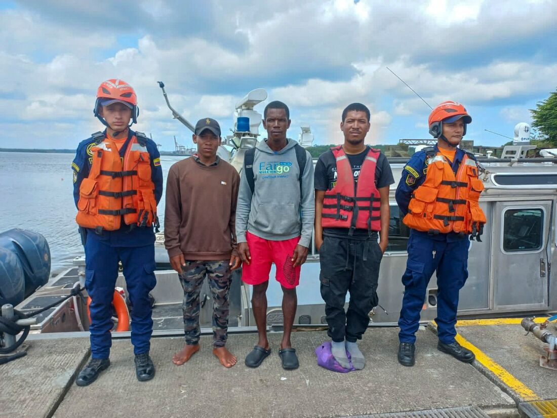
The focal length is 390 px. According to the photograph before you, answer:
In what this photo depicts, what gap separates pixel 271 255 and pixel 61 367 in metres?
1.83

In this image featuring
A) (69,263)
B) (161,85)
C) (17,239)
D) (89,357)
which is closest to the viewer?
(89,357)

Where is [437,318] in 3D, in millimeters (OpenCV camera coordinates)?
(1374, 949, 3361)

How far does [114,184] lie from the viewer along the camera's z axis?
2.83m

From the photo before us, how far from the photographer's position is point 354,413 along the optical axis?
8.25ft

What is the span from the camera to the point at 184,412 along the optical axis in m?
2.50

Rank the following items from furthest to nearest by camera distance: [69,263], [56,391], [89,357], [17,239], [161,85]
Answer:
[69,263] > [161,85] > [17,239] > [89,357] > [56,391]

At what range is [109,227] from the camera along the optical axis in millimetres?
2781

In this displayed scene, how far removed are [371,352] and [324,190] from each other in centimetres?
147

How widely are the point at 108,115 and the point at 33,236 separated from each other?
3688 millimetres

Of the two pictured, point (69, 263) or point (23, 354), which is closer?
point (23, 354)

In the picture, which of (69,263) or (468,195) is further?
(69,263)

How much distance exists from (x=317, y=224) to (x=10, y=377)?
8.38 ft

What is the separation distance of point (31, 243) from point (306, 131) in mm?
5941

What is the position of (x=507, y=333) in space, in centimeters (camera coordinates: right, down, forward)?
(218, 118, 369)

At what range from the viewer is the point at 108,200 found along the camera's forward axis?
2.79m

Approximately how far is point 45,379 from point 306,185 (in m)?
2.40

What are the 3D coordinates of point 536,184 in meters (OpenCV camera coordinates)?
(3.51, -0.33, 5.29)

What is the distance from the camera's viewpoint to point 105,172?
281cm

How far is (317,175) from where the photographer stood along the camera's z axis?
308cm

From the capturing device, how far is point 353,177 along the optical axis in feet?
9.79

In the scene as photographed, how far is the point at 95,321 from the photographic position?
2.96 metres
